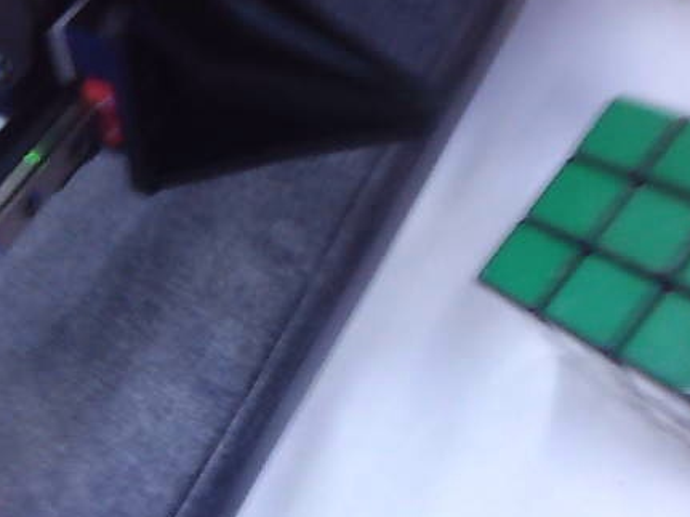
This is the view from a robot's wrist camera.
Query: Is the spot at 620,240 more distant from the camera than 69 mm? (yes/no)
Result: Yes
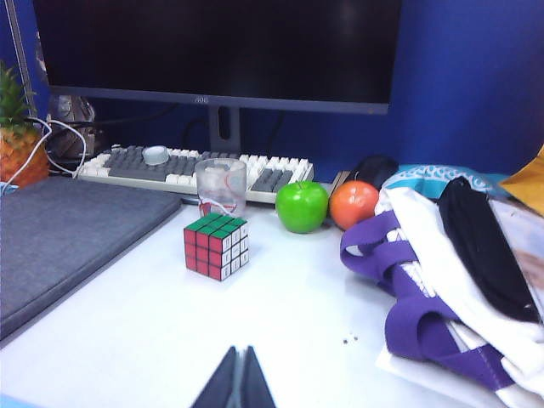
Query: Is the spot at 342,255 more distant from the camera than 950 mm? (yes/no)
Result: No
